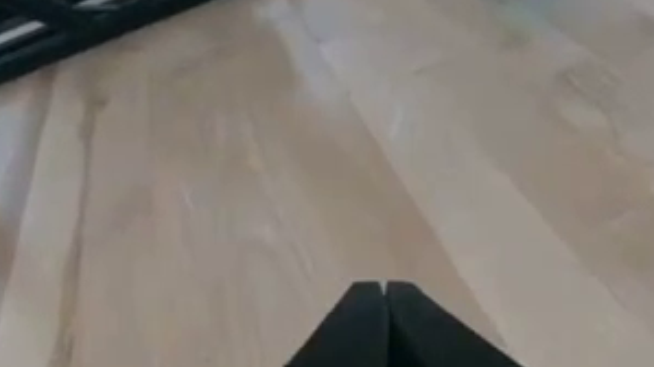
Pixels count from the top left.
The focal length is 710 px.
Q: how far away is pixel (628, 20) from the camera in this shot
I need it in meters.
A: Pixel (628, 20) sits about 0.441 m away.
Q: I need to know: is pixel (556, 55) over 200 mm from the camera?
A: Yes.
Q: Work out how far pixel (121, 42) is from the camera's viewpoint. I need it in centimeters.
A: Roughly 71.3 cm from the viewpoint.
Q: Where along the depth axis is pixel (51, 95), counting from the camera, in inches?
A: 25.7 in or so.
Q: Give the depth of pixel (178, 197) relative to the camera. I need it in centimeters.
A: Estimated at 43.7 cm.
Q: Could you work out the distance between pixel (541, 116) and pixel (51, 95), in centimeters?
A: Approximately 45.9 cm.
